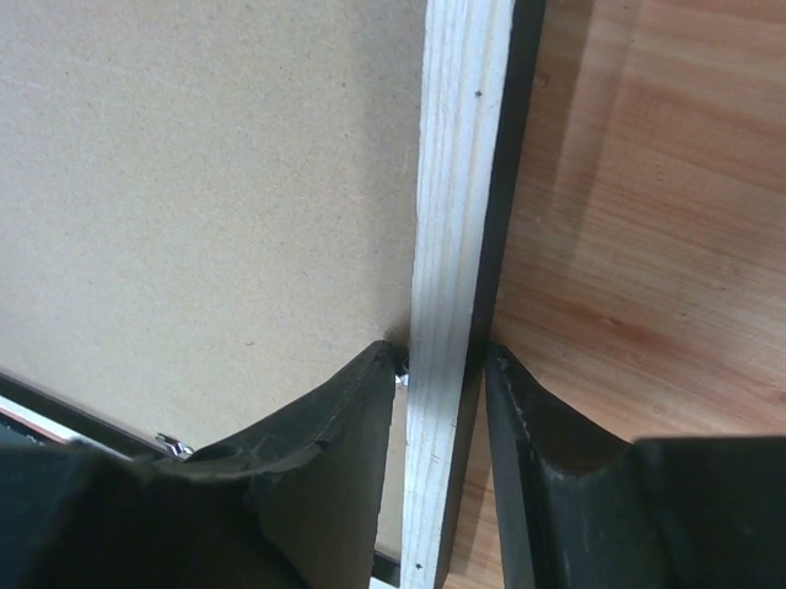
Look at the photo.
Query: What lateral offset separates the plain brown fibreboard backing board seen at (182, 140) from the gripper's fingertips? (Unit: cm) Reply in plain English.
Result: 7.2 cm left.
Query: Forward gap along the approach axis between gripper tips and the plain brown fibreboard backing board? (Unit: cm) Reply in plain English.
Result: 4.4 cm or so.
